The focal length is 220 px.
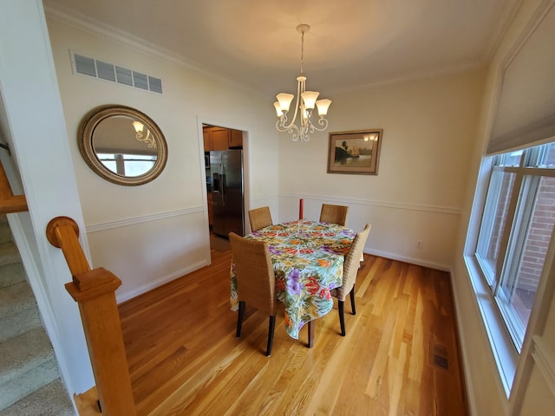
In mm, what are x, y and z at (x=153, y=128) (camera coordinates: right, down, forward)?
(-1307, -839, 2320)

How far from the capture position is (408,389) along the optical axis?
1453 millimetres

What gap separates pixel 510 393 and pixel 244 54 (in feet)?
10.1

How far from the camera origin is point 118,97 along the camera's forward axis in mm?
2076

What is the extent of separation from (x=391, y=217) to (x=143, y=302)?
337 cm

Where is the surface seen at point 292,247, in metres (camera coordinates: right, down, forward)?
(0.13, 0.34, 1.91)

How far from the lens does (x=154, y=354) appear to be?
170cm

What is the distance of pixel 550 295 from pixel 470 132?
2.65 metres

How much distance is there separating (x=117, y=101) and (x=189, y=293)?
2.08m

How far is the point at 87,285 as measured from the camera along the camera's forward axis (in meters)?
0.66

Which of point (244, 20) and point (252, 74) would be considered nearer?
point (244, 20)

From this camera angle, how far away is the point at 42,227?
39.7 inches

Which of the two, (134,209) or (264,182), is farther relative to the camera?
(264,182)

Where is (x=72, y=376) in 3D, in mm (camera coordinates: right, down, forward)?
(-1096, 901, 1172)

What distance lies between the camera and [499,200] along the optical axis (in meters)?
1.80

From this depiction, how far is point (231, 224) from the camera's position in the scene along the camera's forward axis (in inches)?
161

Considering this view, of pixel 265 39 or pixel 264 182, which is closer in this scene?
pixel 265 39

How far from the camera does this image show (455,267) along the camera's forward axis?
263cm

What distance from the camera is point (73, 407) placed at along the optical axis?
91 cm

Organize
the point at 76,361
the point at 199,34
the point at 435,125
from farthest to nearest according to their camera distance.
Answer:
1. the point at 435,125
2. the point at 199,34
3. the point at 76,361

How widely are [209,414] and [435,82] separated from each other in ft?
12.9

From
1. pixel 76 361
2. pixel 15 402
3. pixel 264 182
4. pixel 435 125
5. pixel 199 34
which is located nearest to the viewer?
pixel 15 402

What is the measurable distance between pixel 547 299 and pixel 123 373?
145 cm
